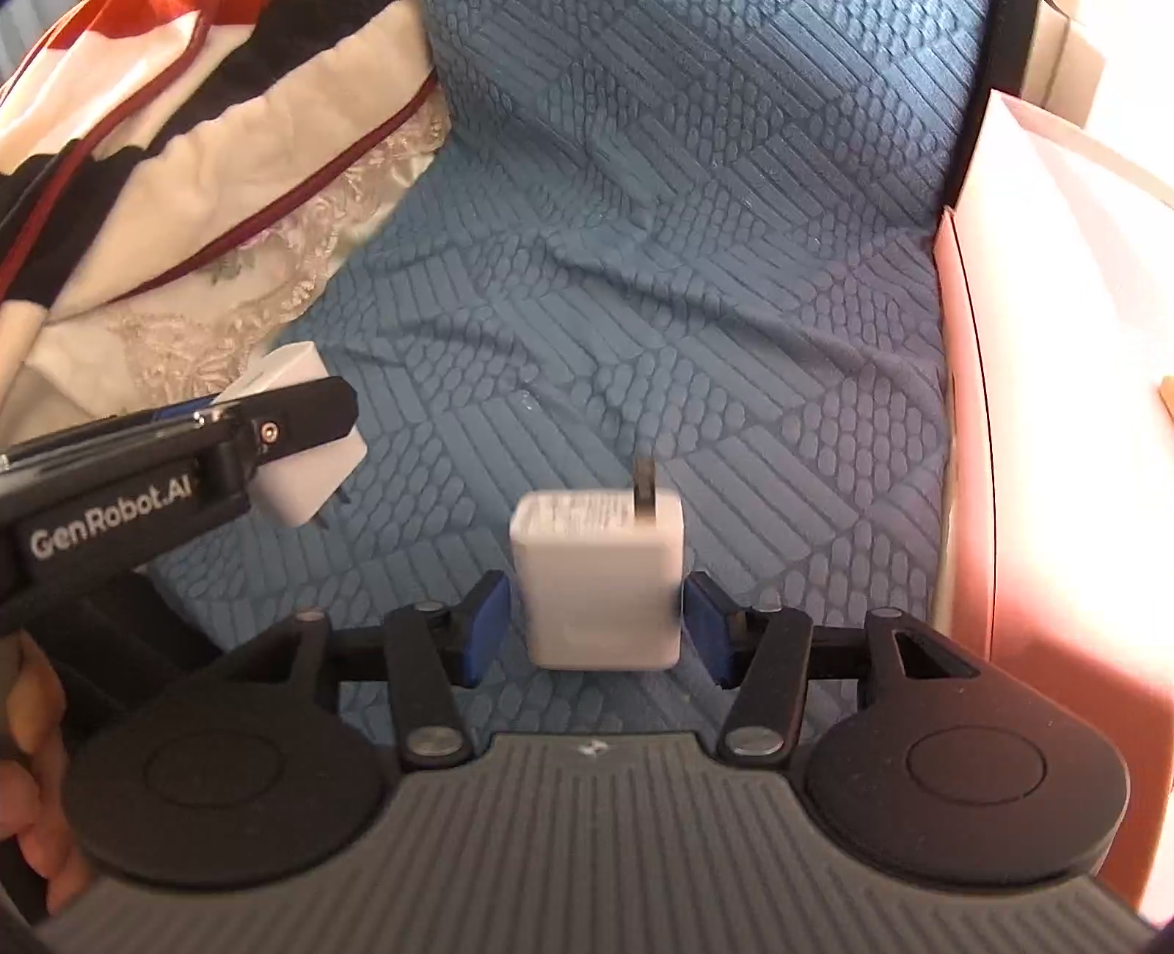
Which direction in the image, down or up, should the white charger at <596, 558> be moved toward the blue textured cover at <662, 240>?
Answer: up
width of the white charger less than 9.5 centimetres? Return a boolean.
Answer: true
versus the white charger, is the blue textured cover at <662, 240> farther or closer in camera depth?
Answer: farther
